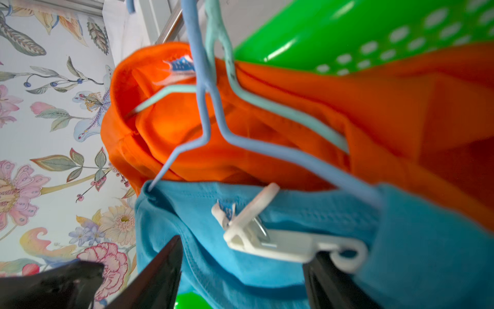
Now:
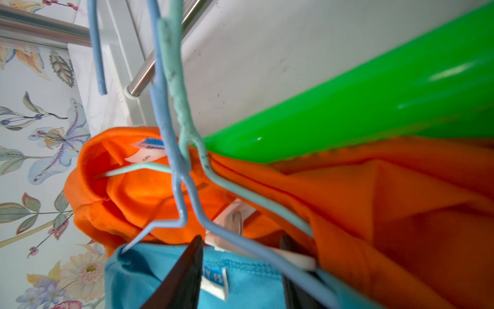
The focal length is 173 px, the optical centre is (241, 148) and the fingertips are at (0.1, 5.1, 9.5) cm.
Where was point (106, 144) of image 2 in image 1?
[135, 74]
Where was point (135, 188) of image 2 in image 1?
[161, 121]
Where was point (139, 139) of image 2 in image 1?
[165, 58]
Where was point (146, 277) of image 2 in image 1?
[169, 214]
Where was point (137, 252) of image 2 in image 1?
[162, 193]
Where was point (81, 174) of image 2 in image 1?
[114, 108]
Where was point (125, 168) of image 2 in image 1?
[153, 97]
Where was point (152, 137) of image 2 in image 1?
[178, 55]
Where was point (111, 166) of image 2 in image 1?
[140, 101]
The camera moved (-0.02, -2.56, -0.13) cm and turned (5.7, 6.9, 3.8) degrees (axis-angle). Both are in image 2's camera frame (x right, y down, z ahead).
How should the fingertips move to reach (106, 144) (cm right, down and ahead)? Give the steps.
Same point in image 1: (135, 74)
Lens distortion: small, but non-square pixels can throw off triangulation
Depth ~ 9.7 cm
Right of the camera = (x - centre x) * depth / focal length = (106 - 241) * 9.7 / 173 = -7.6 cm
Down from the camera = (y - centre y) * depth / focal length = (144 - 148) * 9.7 / 173 = -0.2 cm
Offset = (right, down, depth) - fingertips = (-7.6, -0.2, 9.7) - (0.1, 5.1, 9.5) = (-7.7, -5.3, 0.2) cm
Would closing now pinch that exact spot? no
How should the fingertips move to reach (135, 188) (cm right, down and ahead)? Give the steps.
Same point in image 1: (161, 121)
Lens distortion: small, but non-square pixels can throw off triangulation
Depth ~ 10.7 cm
Right of the camera ~ -6.6 cm
Down from the camera ~ 2.3 cm
Offset = (right, down, depth) - fingertips = (-6.6, 2.3, 10.7) - (0.1, 5.1, 9.5) = (-6.7, -2.8, 1.2) cm
Would closing now pinch that exact spot? no
